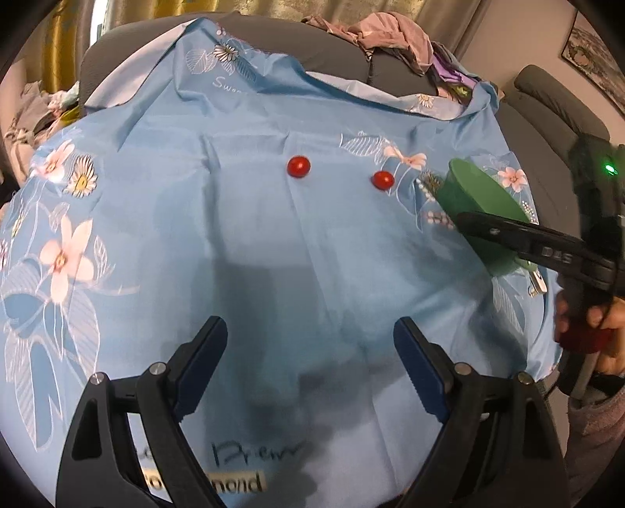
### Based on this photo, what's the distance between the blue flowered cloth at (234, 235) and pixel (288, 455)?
6.9 in.

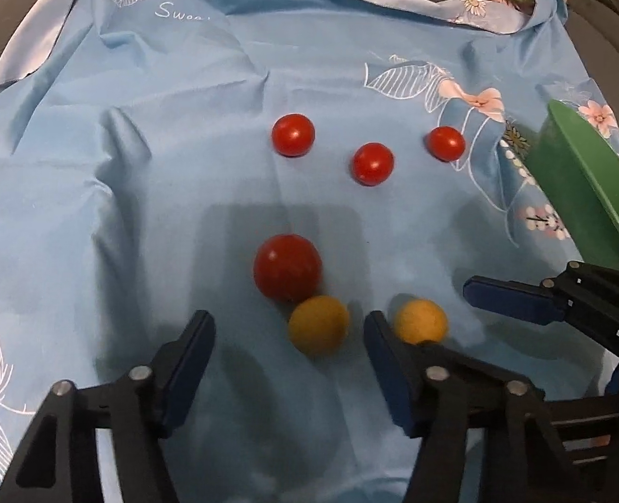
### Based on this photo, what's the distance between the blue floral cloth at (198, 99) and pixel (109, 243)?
4.5 in.

